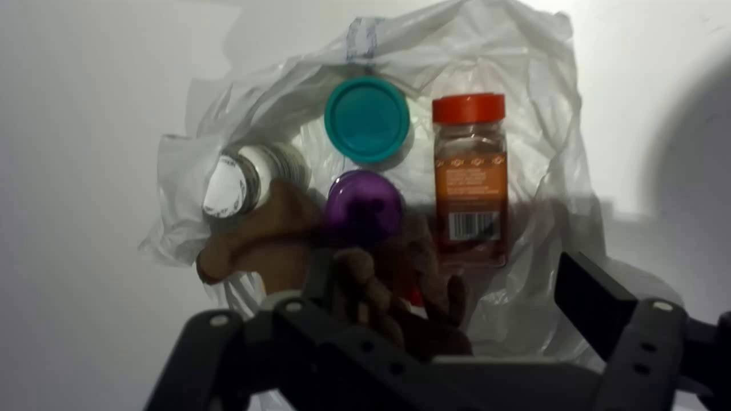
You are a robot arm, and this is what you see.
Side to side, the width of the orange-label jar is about 4 cm.
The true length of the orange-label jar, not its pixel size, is 11 cm.
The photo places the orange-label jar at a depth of 25 cm.
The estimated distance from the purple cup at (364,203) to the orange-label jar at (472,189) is 7 cm.
